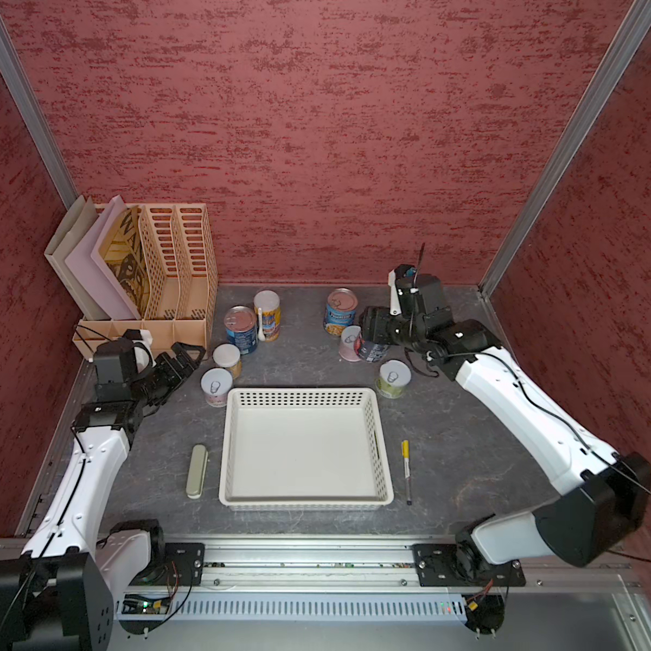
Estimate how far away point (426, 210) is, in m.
1.06
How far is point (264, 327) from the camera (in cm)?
104.9
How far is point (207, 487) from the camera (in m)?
0.85
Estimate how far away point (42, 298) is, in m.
0.92
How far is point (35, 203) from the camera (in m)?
0.90
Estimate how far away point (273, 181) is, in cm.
99.3
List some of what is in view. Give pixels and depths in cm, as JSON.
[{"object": "yellow black patterned magazine", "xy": [125, 249], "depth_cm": 101.9}, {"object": "beige folder", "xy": [82, 216], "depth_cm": 95.7}, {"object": "pink folder", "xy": [88, 262], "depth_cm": 88.1}, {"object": "yellow capped pen", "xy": [406, 444], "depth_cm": 89.9}, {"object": "beige oblong case", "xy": [199, 454], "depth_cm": 85.7}]
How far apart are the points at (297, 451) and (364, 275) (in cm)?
59.8
